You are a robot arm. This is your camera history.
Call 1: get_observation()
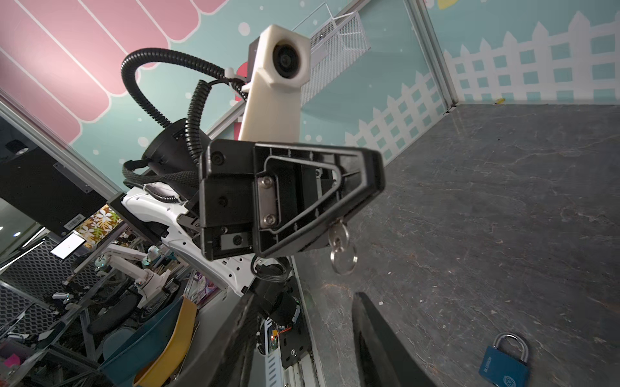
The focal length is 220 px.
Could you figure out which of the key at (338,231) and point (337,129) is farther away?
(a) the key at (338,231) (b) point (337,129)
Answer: (b)
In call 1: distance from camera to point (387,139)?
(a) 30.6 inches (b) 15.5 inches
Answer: (a)
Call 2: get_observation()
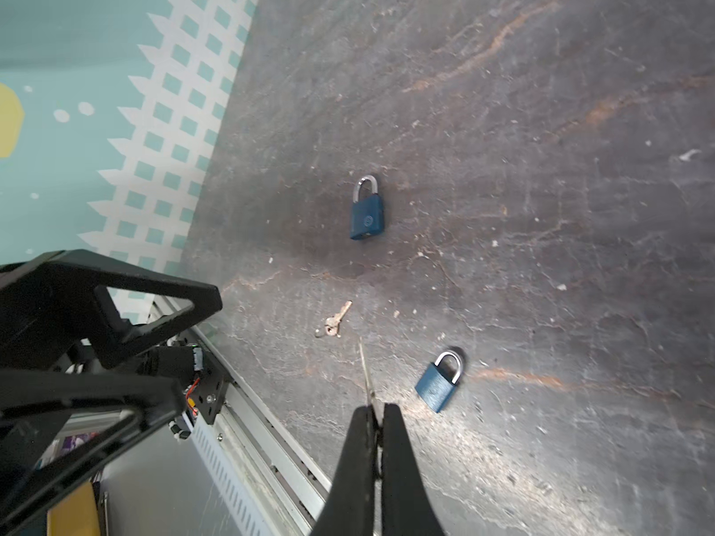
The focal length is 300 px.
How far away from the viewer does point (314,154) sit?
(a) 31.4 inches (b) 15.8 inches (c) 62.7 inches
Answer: (b)
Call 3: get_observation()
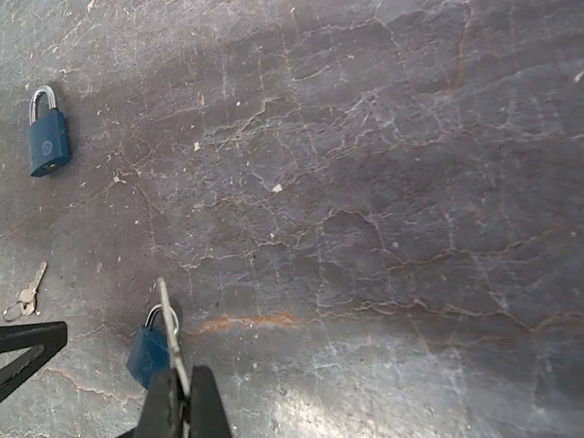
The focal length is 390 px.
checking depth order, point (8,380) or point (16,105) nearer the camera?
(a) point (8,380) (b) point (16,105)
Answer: (a)
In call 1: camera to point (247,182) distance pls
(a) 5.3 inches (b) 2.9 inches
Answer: (a)
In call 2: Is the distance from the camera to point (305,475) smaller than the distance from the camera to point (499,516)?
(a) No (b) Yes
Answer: (a)
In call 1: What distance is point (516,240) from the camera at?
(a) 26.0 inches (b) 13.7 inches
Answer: (b)
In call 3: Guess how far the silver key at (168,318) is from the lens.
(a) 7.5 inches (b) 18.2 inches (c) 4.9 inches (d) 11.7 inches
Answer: (a)
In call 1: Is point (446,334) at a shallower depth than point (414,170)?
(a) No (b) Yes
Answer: (b)
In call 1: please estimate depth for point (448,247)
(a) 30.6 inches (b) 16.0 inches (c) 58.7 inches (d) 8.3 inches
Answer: (b)
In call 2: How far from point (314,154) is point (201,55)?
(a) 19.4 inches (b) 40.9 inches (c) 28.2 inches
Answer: (a)
